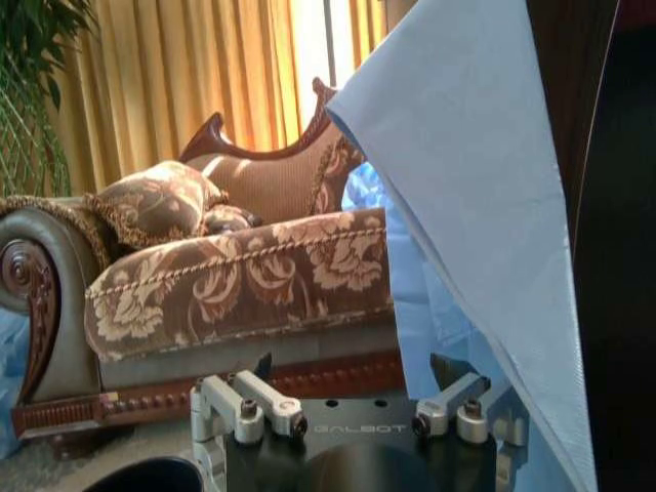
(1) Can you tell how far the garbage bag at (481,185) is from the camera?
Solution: The z-distance from the camera to the garbage bag at (481,185) is 14.7 centimetres.
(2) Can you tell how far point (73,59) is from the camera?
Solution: The z-distance from the camera to point (73,59) is 231.9 centimetres.
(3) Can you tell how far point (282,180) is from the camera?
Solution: The z-distance from the camera to point (282,180) is 176.8 centimetres.
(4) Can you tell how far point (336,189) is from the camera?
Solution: The z-distance from the camera to point (336,189) is 148.5 centimetres.
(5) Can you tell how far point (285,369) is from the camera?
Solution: The z-distance from the camera to point (285,369) is 99.9 centimetres.
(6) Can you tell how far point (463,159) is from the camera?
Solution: The z-distance from the camera to point (463,159) is 14.9 centimetres.
